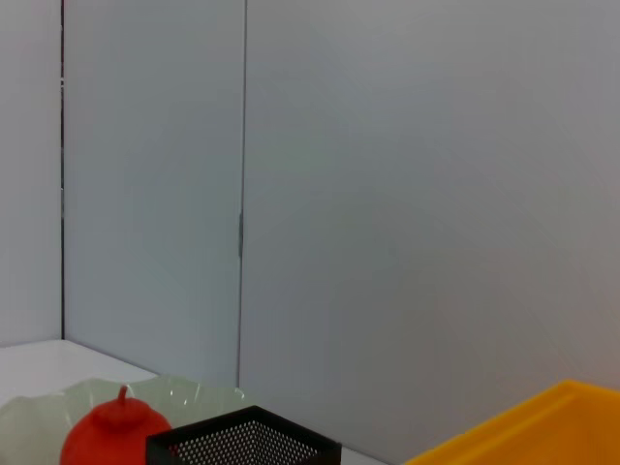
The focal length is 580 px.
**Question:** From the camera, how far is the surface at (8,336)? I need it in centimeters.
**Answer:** 84.4 centimeters.

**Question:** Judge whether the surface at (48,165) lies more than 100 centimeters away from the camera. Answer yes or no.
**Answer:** No.

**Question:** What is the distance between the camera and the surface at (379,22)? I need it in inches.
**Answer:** 19.8 inches.

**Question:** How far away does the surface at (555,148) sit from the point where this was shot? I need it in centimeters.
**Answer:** 41.4 centimeters.

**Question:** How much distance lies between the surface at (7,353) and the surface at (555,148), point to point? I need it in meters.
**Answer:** 0.746 meters.

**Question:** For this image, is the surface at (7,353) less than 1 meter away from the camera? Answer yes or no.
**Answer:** Yes.

